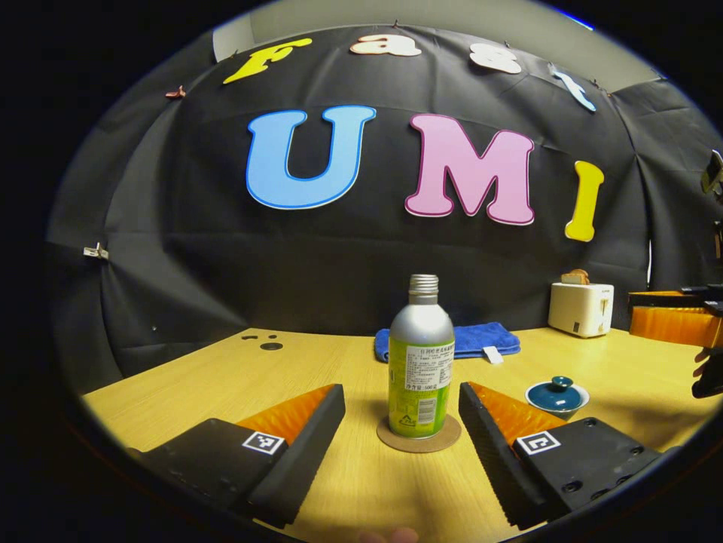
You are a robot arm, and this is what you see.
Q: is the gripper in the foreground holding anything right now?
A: No, its jaws are open on either side of the bottle without gripping it.
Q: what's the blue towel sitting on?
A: The wooden table
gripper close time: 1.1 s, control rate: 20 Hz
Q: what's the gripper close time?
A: The gripper close time is 1.1 s.
Q: Could you work out the distance between the point at (464, 308) and the coaster near (420, 445)? I need it in inches. Roughly is fine.
A: 18 in
Q: what is distance between the point at (355, 121) and the point at (285, 391)
I need it in inches. Roughly is fine.
A: 28 in
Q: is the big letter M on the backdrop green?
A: No, the big M is pink.
